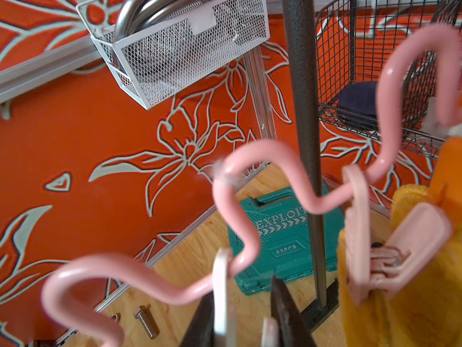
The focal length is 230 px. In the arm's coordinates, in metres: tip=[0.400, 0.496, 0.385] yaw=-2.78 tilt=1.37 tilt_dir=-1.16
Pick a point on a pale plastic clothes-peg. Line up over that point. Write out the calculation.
Pale plastic clothes-peg: pixel (222, 299)
Spot straight below the gripper: (247, 292)
Error right in the picture ≈ -0.004 m
Error up in the picture ≈ -0.009 m
Picture right, in the arm's axes = (cos(yaw), sin(yaw)) = (cos(-2.78), sin(-2.78)) = (-0.935, -0.354)
Picture up, in the arm's axes = (-sin(yaw), cos(yaw)) = (0.354, -0.935)
Move = error right × picture right + error up × picture up = -0.004 × (-0.935, -0.354) + (-0.009) × (0.354, -0.935) = (0.001, 0.010) m
Goal = tip + move = (0.400, 0.496) + (0.001, 0.010) = (0.401, 0.506) m
Length of the move = √(0.001² + 0.010²) = 0.010 m
Lined up already (within 0.02 m)? 0.010 < 0.02, so yes
